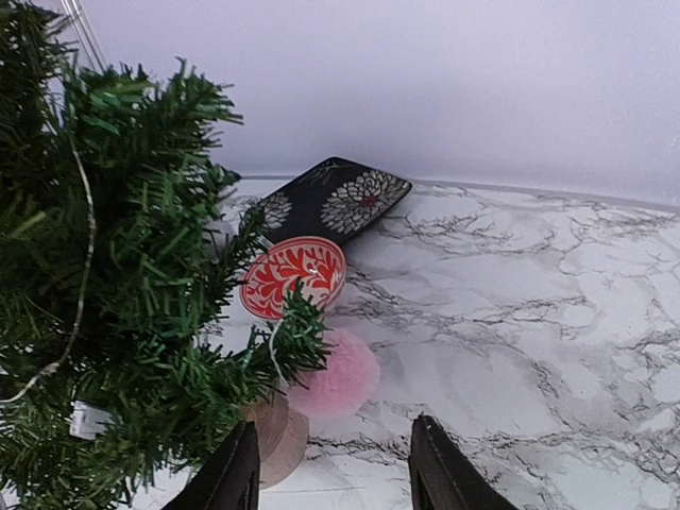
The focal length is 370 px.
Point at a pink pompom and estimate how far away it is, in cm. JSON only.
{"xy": [341, 388], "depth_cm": 20.5}
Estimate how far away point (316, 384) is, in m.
0.202
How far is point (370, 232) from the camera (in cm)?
48.1
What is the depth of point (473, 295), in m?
0.359
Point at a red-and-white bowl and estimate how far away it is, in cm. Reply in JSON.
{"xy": [310, 259], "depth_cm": 41.6}
